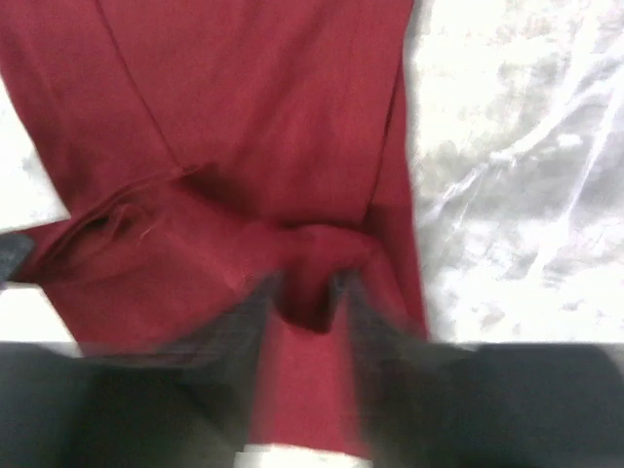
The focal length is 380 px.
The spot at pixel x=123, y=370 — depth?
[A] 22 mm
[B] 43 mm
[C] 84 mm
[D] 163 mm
[B] 43 mm
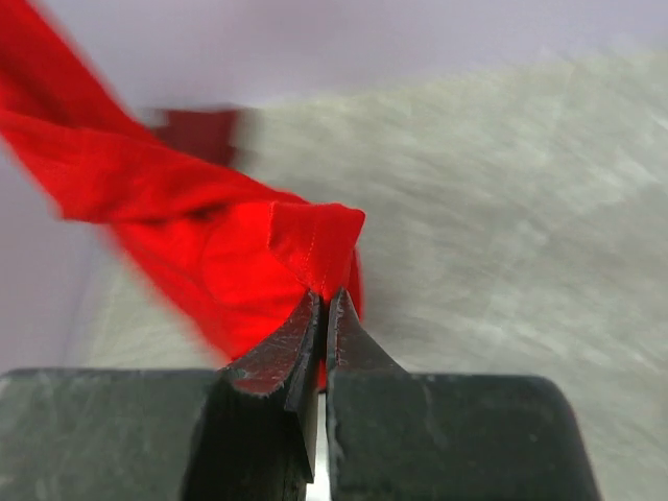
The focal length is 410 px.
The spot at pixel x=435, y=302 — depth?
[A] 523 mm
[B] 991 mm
[A] 523 mm
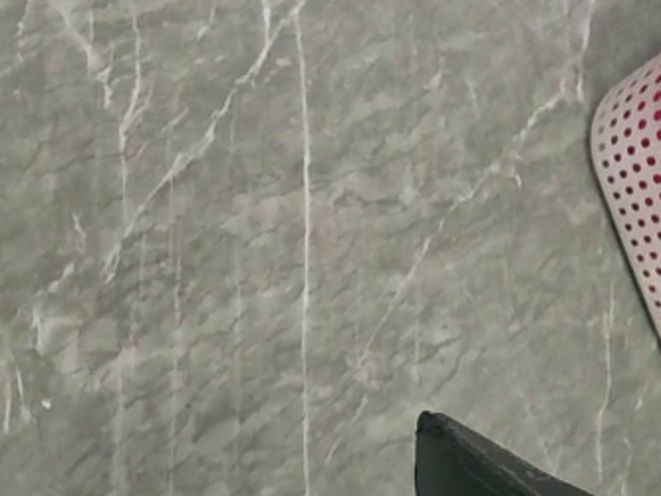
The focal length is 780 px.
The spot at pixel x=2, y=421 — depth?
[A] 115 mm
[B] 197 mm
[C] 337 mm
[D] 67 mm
[C] 337 mm
